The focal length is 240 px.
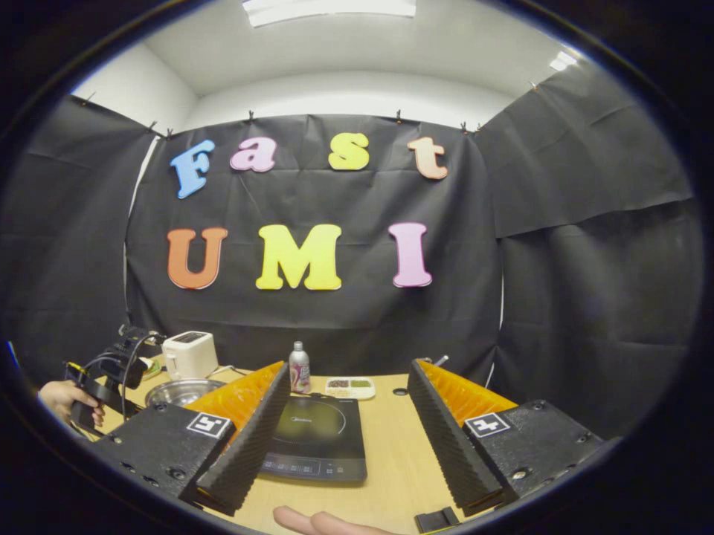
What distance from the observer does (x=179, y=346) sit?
57.4 cm

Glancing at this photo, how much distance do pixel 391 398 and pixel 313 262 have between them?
26.90 inches

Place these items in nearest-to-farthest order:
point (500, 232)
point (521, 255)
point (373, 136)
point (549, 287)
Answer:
point (549, 287) < point (521, 255) < point (500, 232) < point (373, 136)

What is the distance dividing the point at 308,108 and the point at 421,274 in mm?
1369

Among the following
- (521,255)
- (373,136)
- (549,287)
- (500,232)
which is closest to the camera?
(549,287)

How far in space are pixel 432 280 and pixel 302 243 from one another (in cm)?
59.5

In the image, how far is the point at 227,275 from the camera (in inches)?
37.09

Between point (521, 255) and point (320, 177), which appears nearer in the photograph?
point (521, 255)

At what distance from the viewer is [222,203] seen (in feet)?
3.228

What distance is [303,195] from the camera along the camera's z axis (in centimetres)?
105.4

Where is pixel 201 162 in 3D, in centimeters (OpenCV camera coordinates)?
(-85.4, -67.8, 99.5)

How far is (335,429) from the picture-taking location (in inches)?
16.05

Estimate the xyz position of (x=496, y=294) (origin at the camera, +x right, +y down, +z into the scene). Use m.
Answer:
(0.643, 0.136, 0.956)

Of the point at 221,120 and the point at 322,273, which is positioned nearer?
the point at 322,273

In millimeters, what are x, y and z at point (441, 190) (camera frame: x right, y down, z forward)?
(409, -422, 1046)

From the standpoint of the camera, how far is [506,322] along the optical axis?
0.895m

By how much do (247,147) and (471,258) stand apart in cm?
131.1

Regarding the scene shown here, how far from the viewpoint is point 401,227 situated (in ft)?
3.323

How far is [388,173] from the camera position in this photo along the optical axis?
1.081 m

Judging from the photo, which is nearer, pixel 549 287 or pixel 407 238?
pixel 549 287

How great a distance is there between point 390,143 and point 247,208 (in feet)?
2.764

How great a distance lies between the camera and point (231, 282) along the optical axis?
940 mm

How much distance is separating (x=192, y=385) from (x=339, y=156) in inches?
49.46
